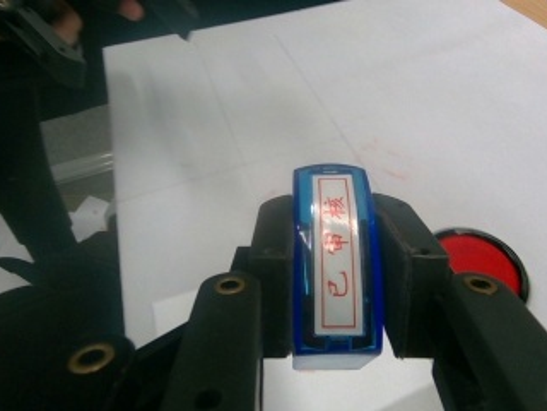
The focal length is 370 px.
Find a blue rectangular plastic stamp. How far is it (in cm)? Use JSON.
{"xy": [337, 278], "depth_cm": 8.5}
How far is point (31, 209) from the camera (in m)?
0.428
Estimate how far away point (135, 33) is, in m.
0.464
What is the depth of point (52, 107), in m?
1.168
